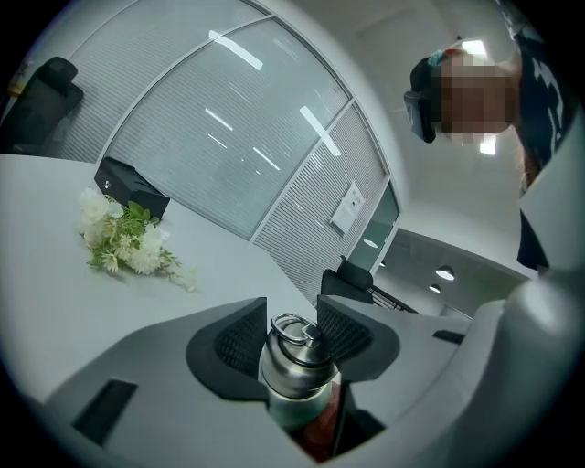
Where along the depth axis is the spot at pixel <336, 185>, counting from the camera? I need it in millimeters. It's roughly 1141 mm from the lens.
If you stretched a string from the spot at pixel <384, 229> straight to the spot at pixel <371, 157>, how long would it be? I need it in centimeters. I'd say 114.0 cm.
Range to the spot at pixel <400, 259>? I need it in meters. Close to 3.337 m.
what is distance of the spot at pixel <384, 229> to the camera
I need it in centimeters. About 189.8 cm from the camera.
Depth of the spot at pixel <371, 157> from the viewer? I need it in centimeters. Estimated at 129.0 cm.
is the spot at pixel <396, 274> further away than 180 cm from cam Yep
